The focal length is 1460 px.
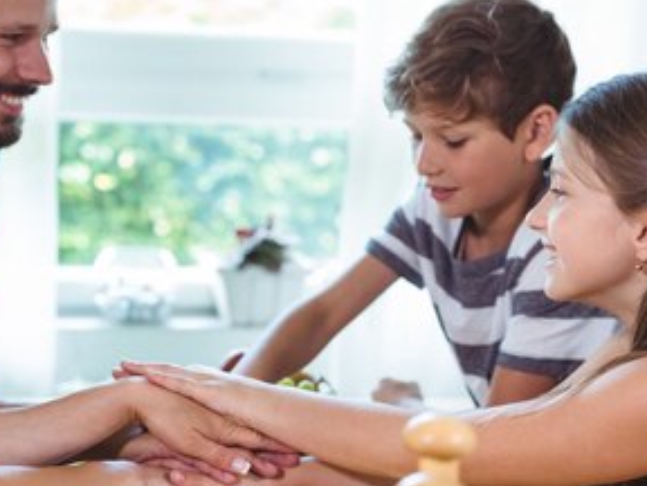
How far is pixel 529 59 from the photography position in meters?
2.13

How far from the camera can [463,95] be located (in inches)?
82.3

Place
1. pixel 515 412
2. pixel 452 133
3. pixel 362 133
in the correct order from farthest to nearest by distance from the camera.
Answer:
1. pixel 362 133
2. pixel 452 133
3. pixel 515 412

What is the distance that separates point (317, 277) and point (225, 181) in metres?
0.31

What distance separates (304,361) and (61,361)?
0.97 metres

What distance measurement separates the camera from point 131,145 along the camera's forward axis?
3.34m

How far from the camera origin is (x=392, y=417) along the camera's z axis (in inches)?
61.3

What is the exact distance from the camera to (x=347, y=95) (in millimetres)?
3298

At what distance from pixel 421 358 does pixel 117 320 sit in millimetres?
661

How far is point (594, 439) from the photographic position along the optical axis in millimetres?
1402

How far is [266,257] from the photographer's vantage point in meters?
3.10

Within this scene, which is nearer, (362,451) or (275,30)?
(362,451)

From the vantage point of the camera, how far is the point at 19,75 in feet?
7.28

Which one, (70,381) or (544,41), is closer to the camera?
(544,41)

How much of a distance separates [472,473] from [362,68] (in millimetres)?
1635

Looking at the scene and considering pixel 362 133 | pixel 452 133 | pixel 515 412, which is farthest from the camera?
pixel 362 133

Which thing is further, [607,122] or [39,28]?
[39,28]

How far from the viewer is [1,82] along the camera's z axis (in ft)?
7.20

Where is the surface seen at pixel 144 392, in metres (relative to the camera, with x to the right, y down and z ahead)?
(-0.21, 0.17, 1.68)

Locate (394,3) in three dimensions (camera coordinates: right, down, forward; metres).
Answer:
(0.14, -0.48, 2.99)

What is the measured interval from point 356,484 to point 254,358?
0.73 meters

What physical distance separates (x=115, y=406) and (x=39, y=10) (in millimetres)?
788

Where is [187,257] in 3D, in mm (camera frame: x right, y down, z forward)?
(-323, 35, 3460)
